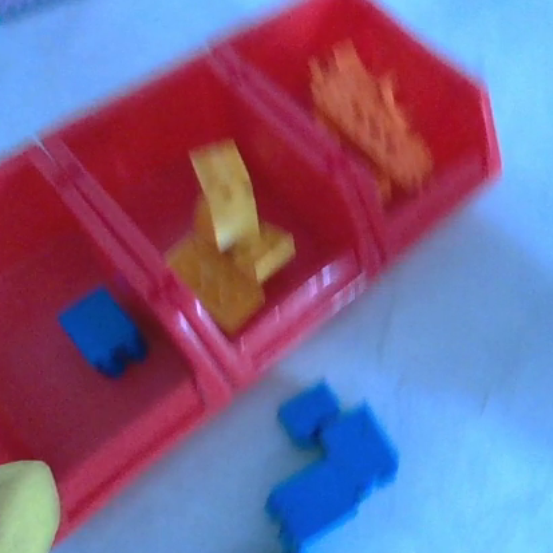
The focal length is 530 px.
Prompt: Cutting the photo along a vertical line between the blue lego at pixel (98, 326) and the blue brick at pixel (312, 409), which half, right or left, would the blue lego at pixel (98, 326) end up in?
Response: left

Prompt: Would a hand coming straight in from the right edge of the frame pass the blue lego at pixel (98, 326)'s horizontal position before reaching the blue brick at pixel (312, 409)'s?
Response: no

